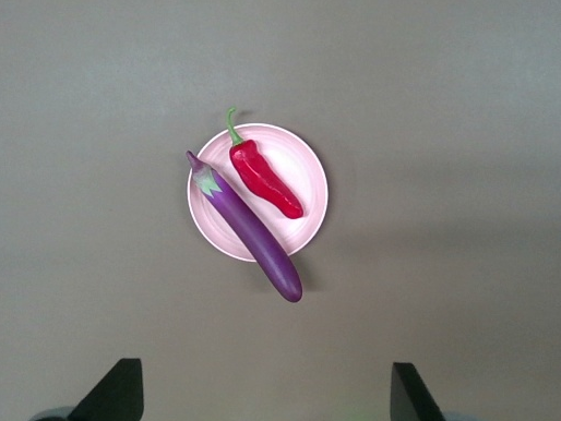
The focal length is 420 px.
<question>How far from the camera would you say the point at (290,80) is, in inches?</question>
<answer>23.1 in.</answer>
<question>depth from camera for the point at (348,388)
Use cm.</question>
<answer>68.4 cm.</answer>
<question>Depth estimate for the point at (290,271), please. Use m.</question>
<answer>0.579 m.</answer>
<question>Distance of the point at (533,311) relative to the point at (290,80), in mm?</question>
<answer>508 mm.</answer>
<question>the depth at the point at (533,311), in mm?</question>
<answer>636 mm.</answer>
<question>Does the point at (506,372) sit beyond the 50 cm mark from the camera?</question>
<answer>Yes.</answer>
